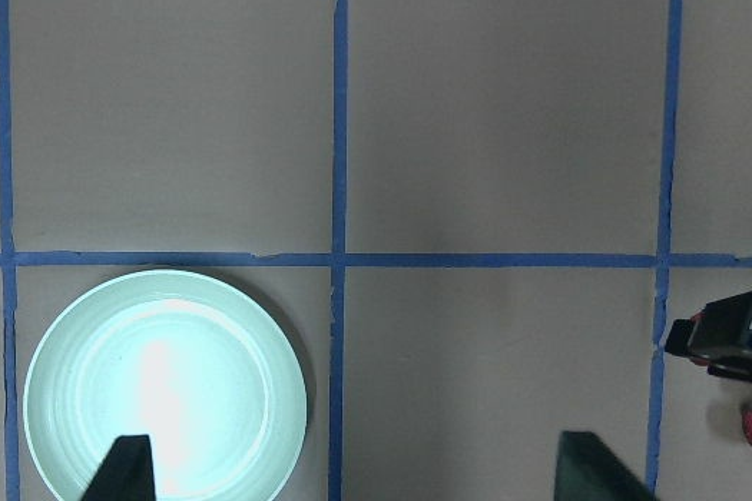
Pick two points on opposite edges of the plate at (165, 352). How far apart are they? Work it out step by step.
True span: about 19.8 cm
Opposite edges: (38, 348), (295, 461)
Apparent span = sqrt((295 - 38)^2 + (461 - 348)^2) = 281 px
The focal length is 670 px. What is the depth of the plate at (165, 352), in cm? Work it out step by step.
Depth = focal length * true span / apparent span = 670 * 19.8 / 281 = 47.2 cm
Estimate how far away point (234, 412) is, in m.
0.49
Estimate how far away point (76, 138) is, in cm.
47.9
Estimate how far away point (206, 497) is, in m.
0.49
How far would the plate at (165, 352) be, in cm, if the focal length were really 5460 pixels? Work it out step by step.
Depth = focal length * true span / apparent span = 5460 * 19.8 / 281 = 384.7 cm
